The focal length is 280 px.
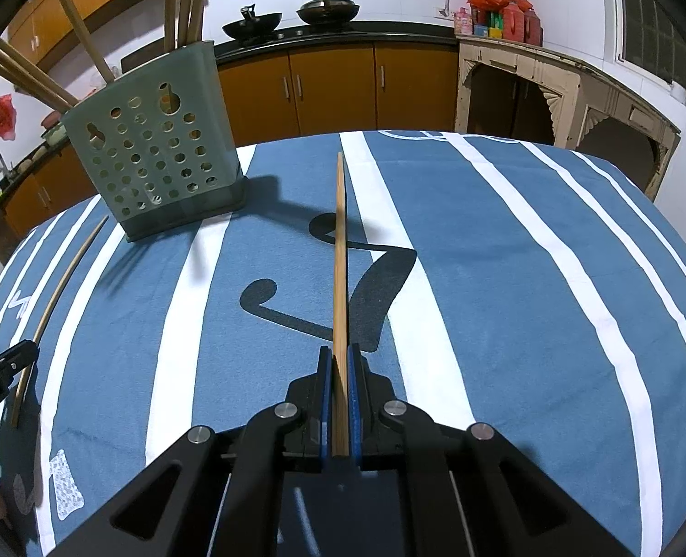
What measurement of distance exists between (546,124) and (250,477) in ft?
6.45

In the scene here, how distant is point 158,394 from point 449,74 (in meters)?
1.55

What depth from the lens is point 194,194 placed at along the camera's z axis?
0.680 feet

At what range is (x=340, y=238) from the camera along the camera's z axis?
0.605ft

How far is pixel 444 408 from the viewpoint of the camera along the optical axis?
11.3 centimetres

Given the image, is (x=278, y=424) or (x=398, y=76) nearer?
(x=278, y=424)

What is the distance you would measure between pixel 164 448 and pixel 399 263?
0.17 meters

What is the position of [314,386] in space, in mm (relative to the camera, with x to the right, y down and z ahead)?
(-9, 36, 89)

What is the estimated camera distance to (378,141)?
11.96 inches

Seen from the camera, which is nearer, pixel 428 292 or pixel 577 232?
pixel 428 292

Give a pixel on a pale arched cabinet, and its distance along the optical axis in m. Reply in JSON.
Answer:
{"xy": [545, 92], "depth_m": 0.530}

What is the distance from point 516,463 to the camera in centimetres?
4.8

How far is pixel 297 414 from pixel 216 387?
0.07 meters

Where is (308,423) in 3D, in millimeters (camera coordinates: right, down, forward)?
(-10, 40, 71)

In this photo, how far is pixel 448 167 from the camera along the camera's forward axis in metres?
0.26

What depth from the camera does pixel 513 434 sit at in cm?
9.9

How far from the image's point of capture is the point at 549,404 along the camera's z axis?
0.341ft
